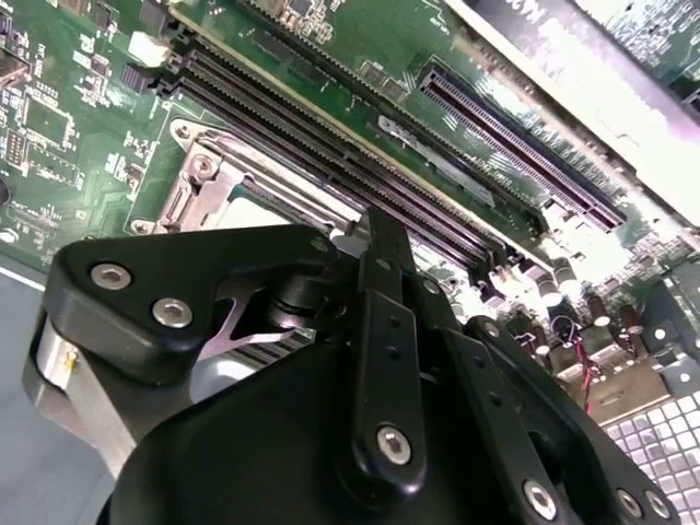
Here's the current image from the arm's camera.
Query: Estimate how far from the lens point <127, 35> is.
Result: 0.139 meters
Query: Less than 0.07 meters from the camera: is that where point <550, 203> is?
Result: No
